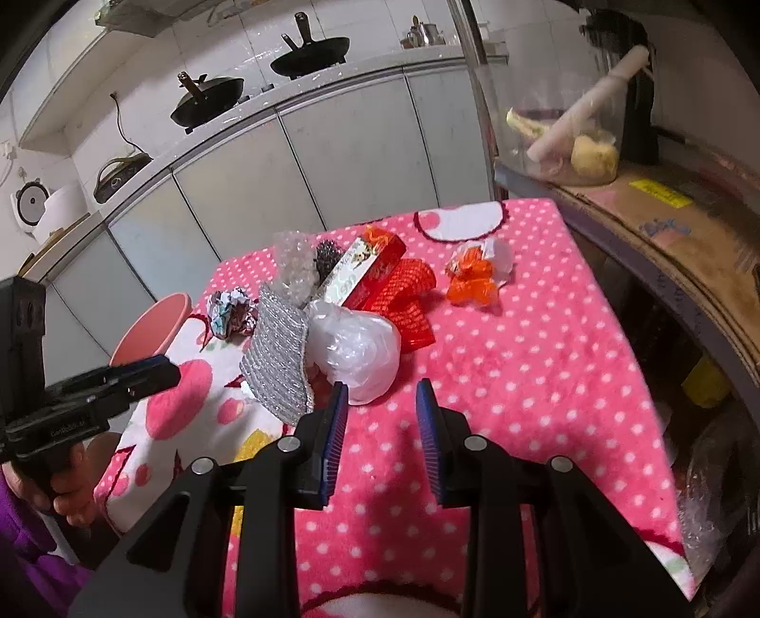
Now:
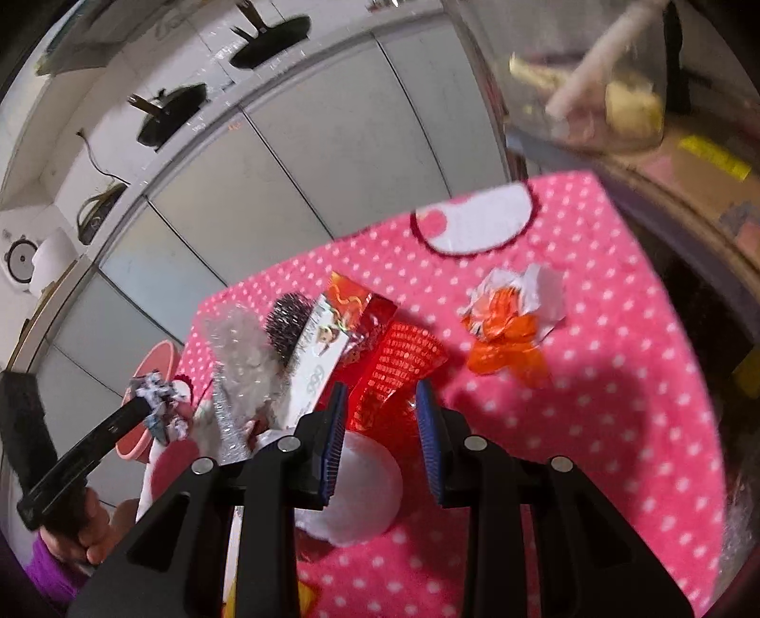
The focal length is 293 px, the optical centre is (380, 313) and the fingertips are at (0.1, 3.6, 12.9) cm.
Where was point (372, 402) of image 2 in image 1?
[386, 298]
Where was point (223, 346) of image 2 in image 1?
[289, 250]
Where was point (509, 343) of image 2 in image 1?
[475, 278]
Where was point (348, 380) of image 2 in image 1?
[369, 289]
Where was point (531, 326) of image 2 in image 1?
[489, 267]
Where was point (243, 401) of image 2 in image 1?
[290, 298]
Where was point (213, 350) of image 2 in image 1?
[277, 255]
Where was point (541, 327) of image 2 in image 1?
[497, 277]
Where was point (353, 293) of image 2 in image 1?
[382, 234]
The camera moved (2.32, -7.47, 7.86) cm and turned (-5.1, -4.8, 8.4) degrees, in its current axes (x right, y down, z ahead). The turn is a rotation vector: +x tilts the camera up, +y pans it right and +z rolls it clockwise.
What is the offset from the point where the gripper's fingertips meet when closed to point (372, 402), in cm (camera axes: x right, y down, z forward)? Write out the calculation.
Same point in image 1: (386, 298)
Lens distortion: small
Without the rotation = (386, 298) rotated by (5.1, 4.8, -8.4) degrees = (407, 269)
Shift in y = 269 - 402 = -133 px
Pixels from centre = 269 - 313 = -44 px
Depth = (focal length · move down - pixels from centre · move ahead) / shift = (293 · (-7.47) - (-44) · 7.86) / (-133) = (-2188.71 - (-345.84)) / (-133) = -1842.87 / (-133) = 13.9 cm
Right of the camera ≈ -0.4 cm
Down from the camera ≈ 4.4 cm
From the fingertips = (right, down, depth) - fingertips = (-0.4, 4.4, 13.9) - (0.1, 3.6, 12.9) = (-0.5, 0.8, 1.0) cm
Between the fingers? maybe
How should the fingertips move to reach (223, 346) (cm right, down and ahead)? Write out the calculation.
Same point in image 1: (289, 250)
Lens distortion: noticeable, but triangulation still works here
Without the rotation = (289, 250) rotated by (5.1, 4.8, -8.4) degrees = (304, 236)
Shift in y = 236 - 346 = -110 px
Pixels from centre = 236 - 313 = -77 px
Depth = (focal length · move down - pixels from centre · move ahead) / shift = (293 · (-7.47) - (-77) · 7.86) / (-110) = (-2188.71 - (-605.22)) / (-110) = -1583.49 / (-110) = 14.4 cm
Right of the camera ≈ -8.7 cm
Down from the camera ≈ 1.8 cm
From the fingertips = (right, down, depth) - fingertips = (-8.7, 1.8, 14.4) - (0.1, 3.6, 12.9) = (-8.8, -1.8, 1.5) cm
Between the fingers? no
